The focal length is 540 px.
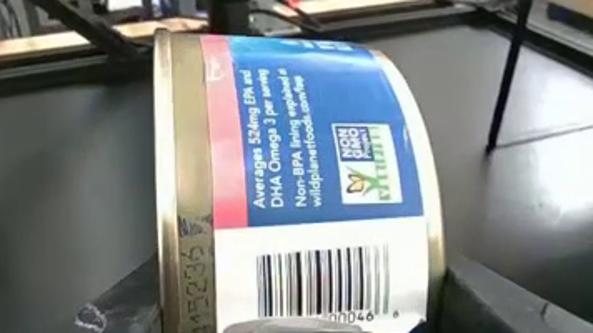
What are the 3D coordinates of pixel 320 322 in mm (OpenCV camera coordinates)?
(3, 23, 81)

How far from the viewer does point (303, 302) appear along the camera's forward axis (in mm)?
81

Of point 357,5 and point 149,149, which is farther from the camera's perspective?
point 357,5

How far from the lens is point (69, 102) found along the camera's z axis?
1.892ft

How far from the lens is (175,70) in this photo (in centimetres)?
8.9

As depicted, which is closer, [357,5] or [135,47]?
[135,47]

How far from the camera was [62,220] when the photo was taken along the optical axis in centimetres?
40.0

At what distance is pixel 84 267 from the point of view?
0.357 m

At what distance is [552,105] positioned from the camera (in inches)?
22.46

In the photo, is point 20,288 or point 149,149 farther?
point 149,149

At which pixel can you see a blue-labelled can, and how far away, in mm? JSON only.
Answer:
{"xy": [294, 225], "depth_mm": 81}

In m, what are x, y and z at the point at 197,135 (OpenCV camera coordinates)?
(-0.015, -0.005, 0.083)

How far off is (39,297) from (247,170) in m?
0.308

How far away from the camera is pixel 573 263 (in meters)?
0.367

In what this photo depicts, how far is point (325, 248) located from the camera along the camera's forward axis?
8.2 cm

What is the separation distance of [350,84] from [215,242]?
0.122 feet

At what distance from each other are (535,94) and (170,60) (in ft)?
1.889

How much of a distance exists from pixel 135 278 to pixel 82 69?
1.937ft
